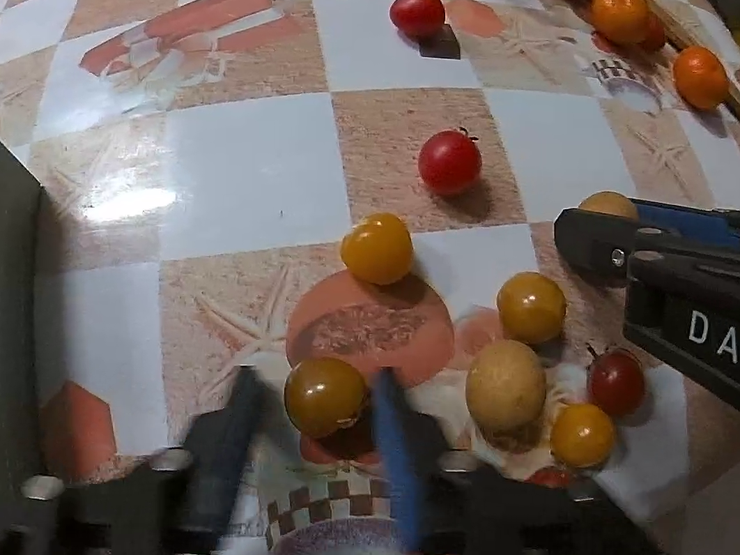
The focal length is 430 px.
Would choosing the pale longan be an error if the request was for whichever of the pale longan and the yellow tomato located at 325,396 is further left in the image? yes
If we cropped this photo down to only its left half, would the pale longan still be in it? no
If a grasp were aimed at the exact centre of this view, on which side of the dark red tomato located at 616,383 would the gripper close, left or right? left
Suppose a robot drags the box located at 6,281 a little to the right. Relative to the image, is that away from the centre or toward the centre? toward the centre
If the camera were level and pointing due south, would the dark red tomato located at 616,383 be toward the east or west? west
